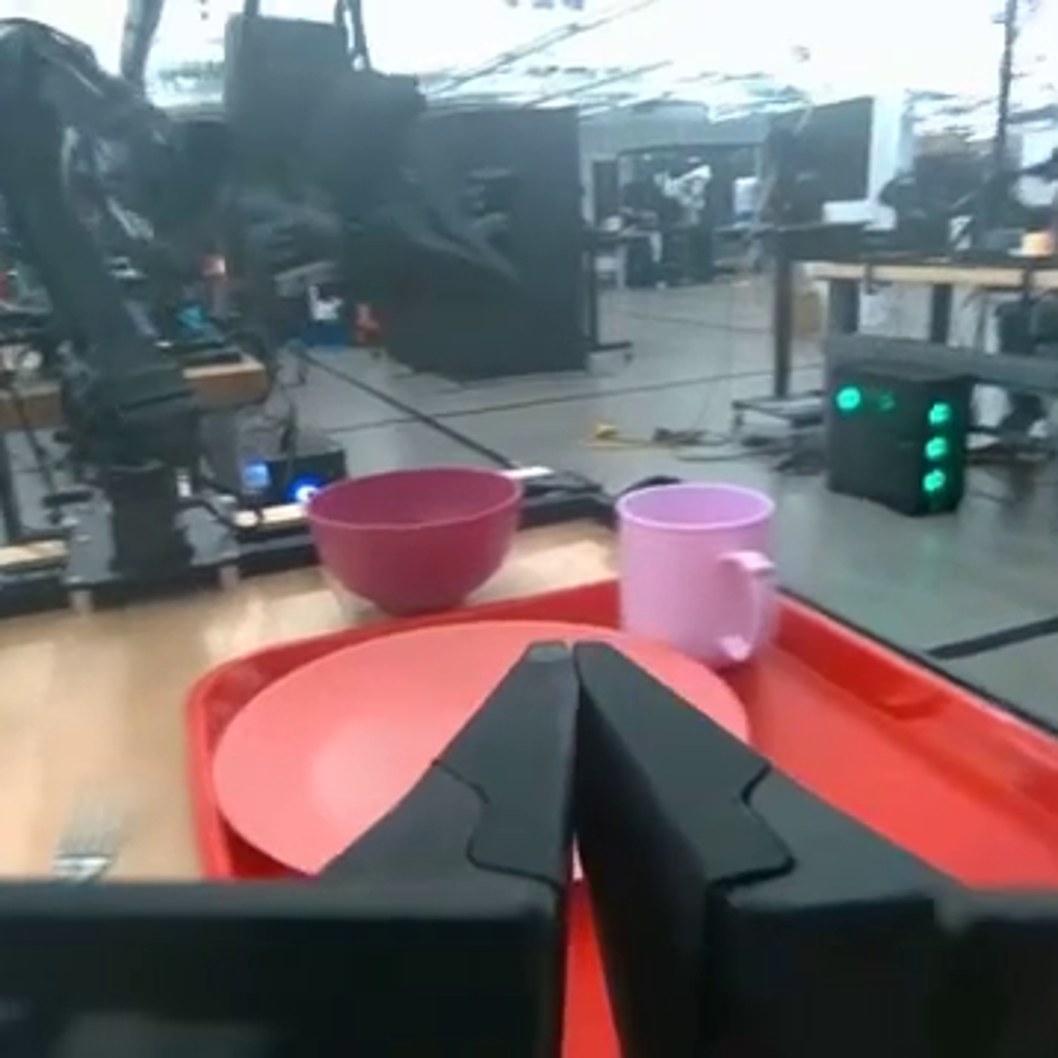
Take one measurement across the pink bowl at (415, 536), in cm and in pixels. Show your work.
Physical size ≈ 13.5 cm
Opposite edges: (314, 540), (512, 540)
Size in the image = 512 - 314 = 198 px
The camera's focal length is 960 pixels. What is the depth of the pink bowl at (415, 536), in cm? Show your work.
Distance = focal length · physical size / size in the image = 960 · 13.5 / 198 = 65.5 cm
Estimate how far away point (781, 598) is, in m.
0.575
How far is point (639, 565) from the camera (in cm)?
53.8
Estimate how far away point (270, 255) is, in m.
0.459
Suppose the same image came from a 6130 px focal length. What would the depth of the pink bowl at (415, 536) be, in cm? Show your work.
Distance = focal length · physical size / size in the image = 6130 · 13.5 / 198 = 418.0 cm
